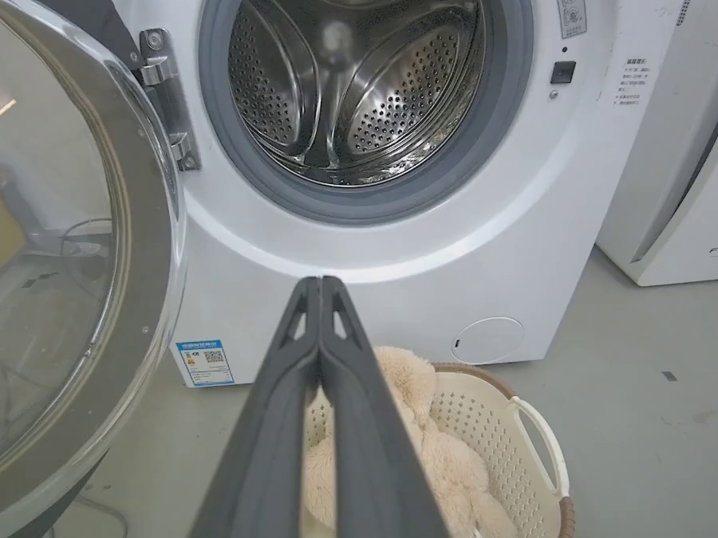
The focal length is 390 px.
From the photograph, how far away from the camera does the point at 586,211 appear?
1.642ft

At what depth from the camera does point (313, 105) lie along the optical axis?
76.0cm

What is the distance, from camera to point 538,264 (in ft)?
1.793

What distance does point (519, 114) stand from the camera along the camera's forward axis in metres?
0.438

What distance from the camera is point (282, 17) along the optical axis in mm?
656

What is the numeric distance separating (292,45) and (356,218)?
0.408m

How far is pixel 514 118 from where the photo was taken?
1.447ft

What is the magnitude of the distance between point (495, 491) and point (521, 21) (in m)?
0.507

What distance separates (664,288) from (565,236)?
1.744 feet

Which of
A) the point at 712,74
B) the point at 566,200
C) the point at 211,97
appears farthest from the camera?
the point at 712,74

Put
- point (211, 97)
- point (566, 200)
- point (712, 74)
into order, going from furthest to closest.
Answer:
point (712, 74) > point (566, 200) > point (211, 97)

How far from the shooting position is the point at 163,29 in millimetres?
347

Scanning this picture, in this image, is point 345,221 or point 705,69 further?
point 705,69

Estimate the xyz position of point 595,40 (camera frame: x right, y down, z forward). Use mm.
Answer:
(234, -227, 391)

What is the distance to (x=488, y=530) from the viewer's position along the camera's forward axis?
1.383ft

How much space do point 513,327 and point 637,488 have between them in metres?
0.263

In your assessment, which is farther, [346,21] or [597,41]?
[346,21]

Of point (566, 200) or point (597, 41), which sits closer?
point (597, 41)

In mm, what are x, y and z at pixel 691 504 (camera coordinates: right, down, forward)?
(438, 311, 522)

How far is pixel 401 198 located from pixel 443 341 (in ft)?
0.839

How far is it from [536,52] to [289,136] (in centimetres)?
51.0

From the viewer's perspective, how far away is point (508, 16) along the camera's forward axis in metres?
0.373

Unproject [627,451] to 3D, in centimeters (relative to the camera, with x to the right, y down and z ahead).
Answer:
(38.8, 26.6, 58.3)
